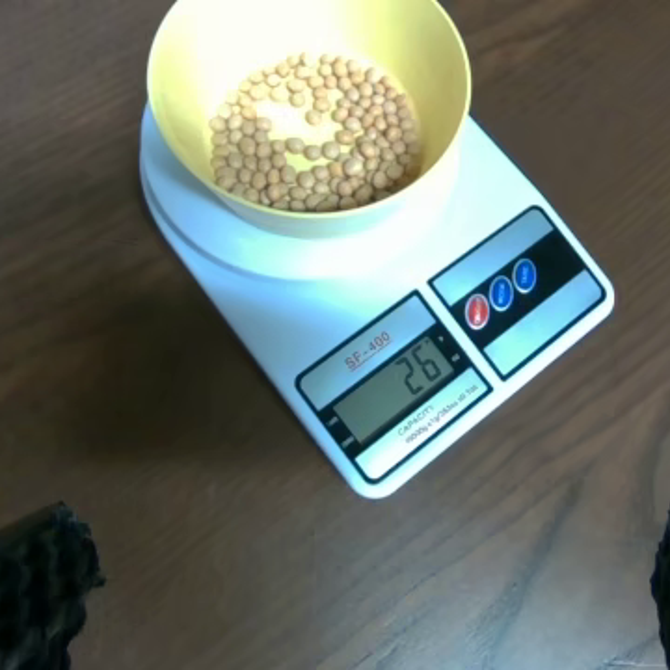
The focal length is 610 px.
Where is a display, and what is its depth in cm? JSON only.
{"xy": [419, 369], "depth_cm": 26.0}
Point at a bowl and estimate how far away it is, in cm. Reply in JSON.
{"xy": [224, 38], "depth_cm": 24.8}
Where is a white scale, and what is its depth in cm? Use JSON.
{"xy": [399, 319], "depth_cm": 26.3}
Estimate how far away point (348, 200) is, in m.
0.247
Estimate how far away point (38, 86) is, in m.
0.308
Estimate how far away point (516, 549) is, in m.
0.259
